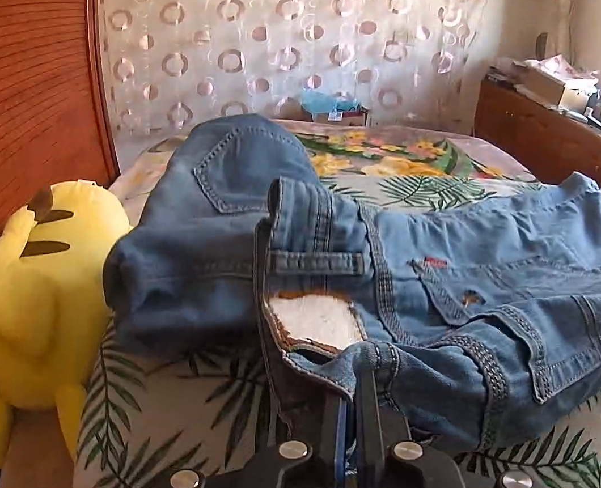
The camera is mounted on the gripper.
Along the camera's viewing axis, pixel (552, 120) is 134 centimetres out.
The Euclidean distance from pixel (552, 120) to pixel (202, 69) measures 182 centimetres.
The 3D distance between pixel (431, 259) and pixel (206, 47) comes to 185 centimetres.
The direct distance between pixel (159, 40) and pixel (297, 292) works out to 194 centimetres.
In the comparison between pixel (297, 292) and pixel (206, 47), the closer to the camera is pixel (297, 292).
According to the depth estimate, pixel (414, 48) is 170 centimetres from the camera.
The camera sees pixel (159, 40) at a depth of 155 centimetres.
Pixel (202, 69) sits 169 centimetres from the camera.
